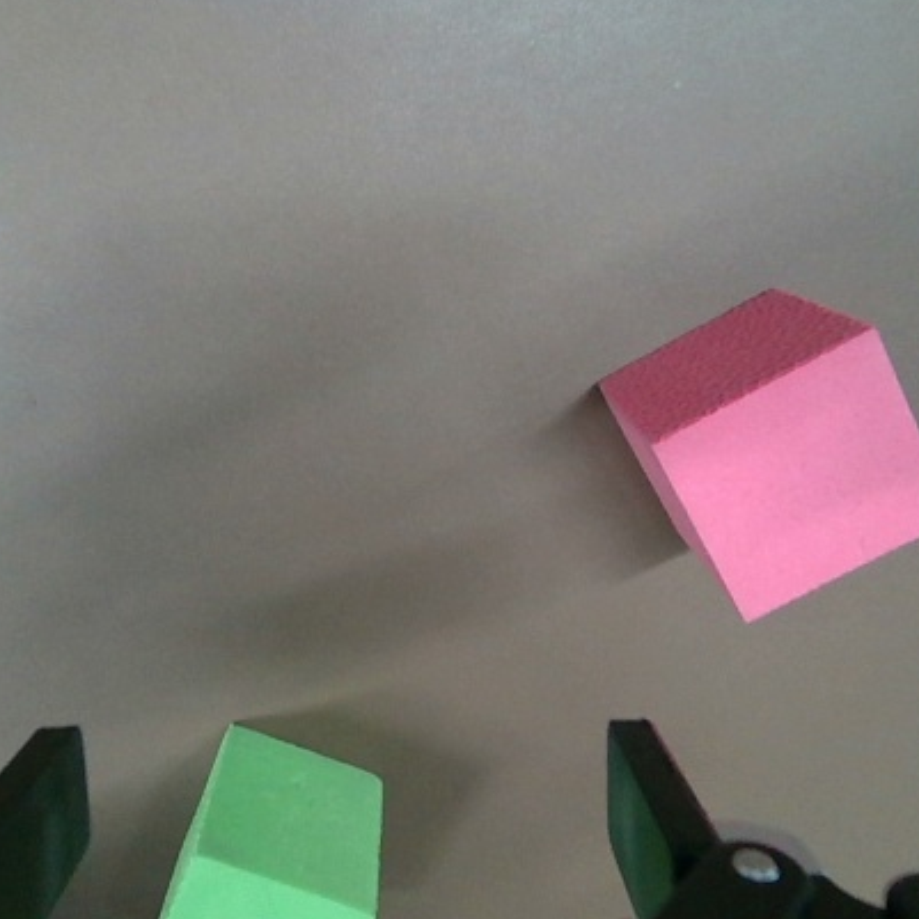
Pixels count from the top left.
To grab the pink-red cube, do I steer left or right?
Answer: right
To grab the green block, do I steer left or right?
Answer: left
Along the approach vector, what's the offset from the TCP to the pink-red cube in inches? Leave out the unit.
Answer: 2.3
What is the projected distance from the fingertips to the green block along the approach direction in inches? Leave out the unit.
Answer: 3.6
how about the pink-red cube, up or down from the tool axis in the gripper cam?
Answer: up
